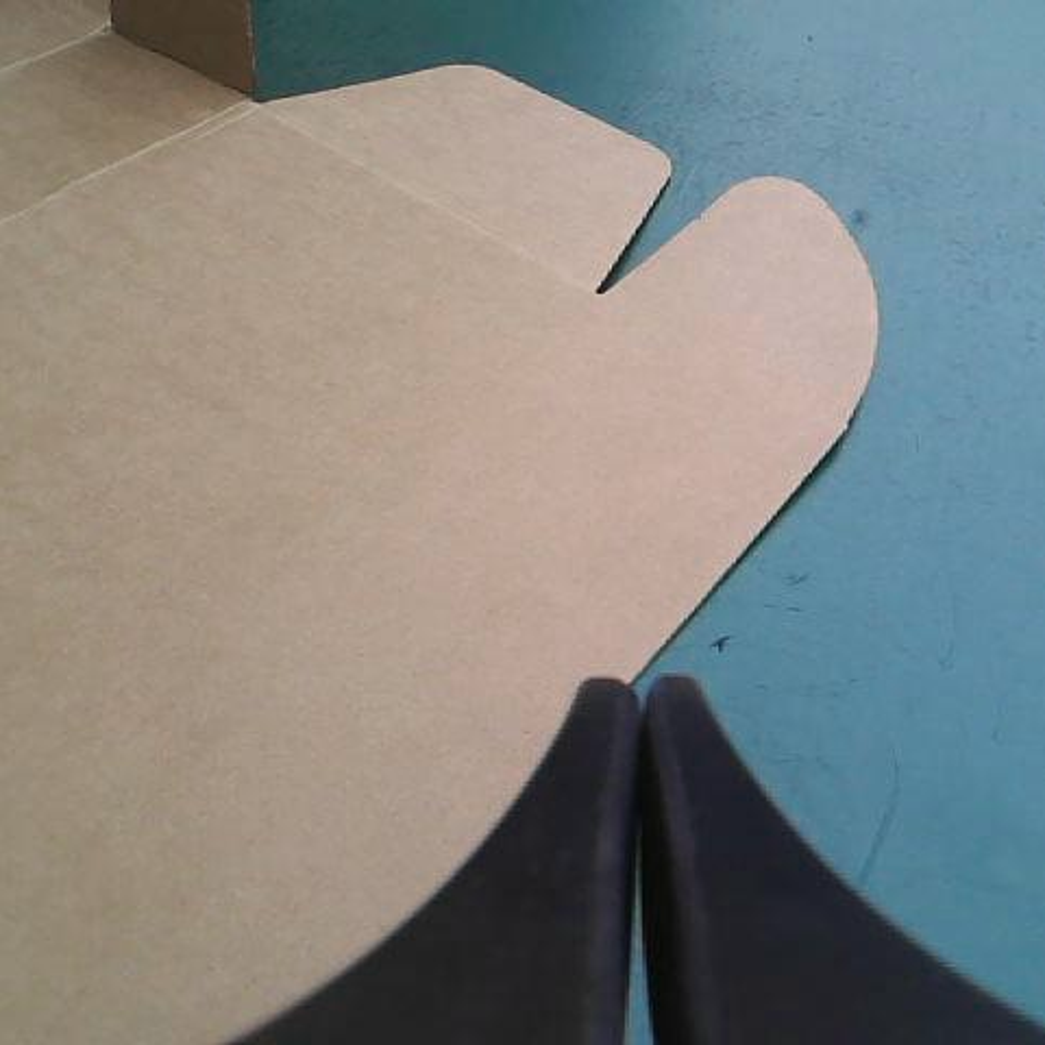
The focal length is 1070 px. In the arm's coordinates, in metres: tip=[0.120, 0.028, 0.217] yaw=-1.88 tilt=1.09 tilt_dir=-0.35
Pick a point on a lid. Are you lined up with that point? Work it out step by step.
Lid: at (255, 480)
Spot straight below the gripper: below the picture
Error right in the picture ≈ -0.098 m
Error up in the picture ≈ 0.150 m
Picture right, in the arm's axes = (cos(yaw), sin(yaw)) = (cos(-1.88), sin(-1.88)) = (-0.304, -0.953)
Picture up, in the arm's axes = (-sin(yaw), cos(yaw)) = (0.953, -0.304)
Move = error right * picture right + error up * picture up = -0.098 * (-0.304, -0.953) + 0.150 * (0.953, -0.304) = (0.173, 0.048) m
Target = tip + move = (0.120, 0.028) + (0.173, 0.048) = (0.293, 0.076) m
Length of the move = sqrt(0.173^2 + 0.048^2) = 0.180 m
Lined up (within 0.02 m)? 0.180 >= 0.02, so no
